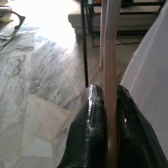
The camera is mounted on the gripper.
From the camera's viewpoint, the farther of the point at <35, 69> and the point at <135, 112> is the point at <35, 69>.
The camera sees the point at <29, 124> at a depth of 0.86 m.
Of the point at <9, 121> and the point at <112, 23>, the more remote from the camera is the point at <9, 121>.
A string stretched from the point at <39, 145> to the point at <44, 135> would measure 0.05 m.
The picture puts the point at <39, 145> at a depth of 0.78 m.
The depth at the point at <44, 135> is 0.81 m.
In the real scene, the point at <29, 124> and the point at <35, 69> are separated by 0.45 m, point to point.
